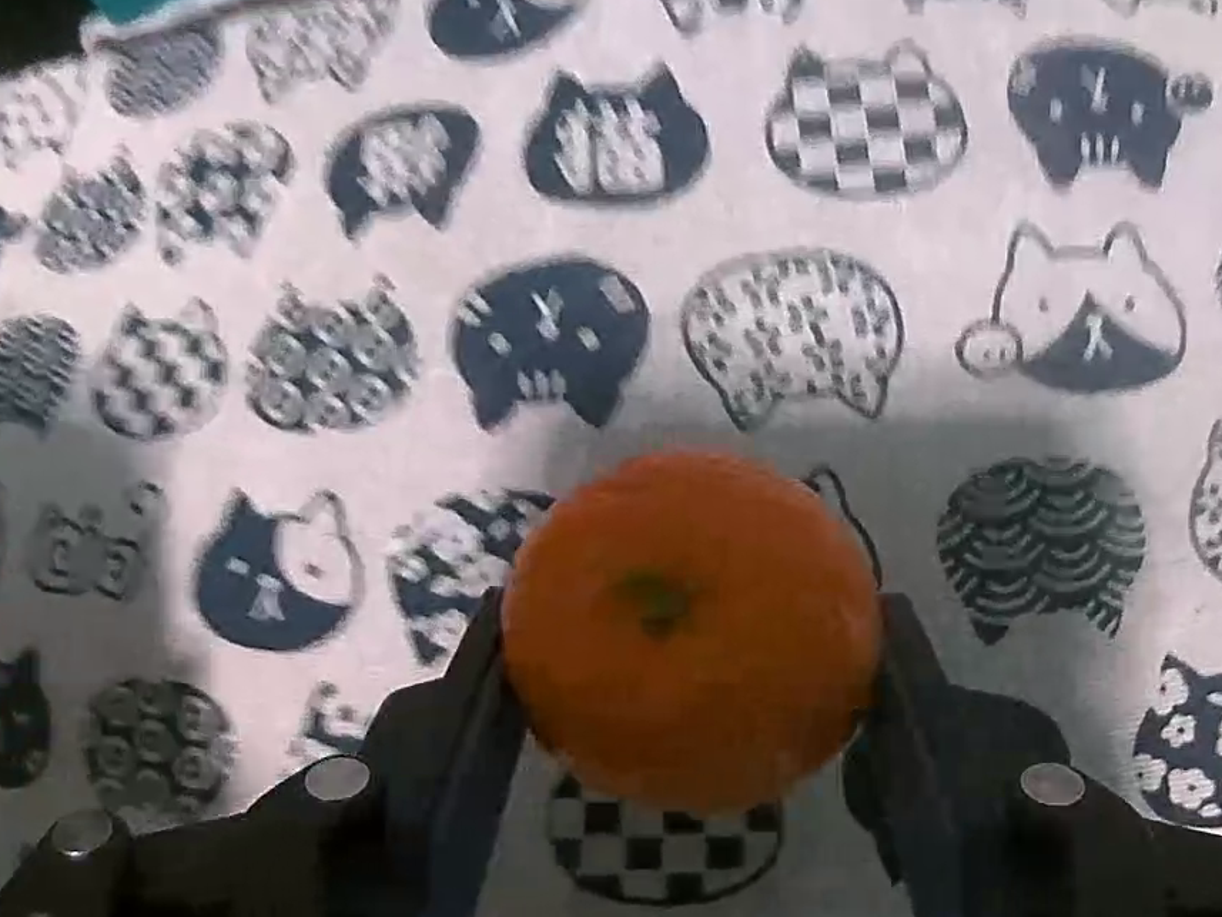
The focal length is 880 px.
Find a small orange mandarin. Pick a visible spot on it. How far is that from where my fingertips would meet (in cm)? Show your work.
Where the fingertips would meet: at (700, 639), depth ≈ 12.9 cm
Small orange mandarin: at (687, 616), depth ≈ 8.8 cm
Ahead = object depth - fingertip depth = 8.8 - 12.9 = -4.1 cm
Right of the fingertips ≈ -0.2 cm
Down from the fingertips ≈ -1.4 cm
Distance = √(ahead² + right² + down²) = √((-4.1)² + (-0.2)² + (-1.4)²) = 4.3 cm
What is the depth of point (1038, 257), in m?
0.168
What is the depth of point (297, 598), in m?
0.160
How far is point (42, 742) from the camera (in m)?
0.147
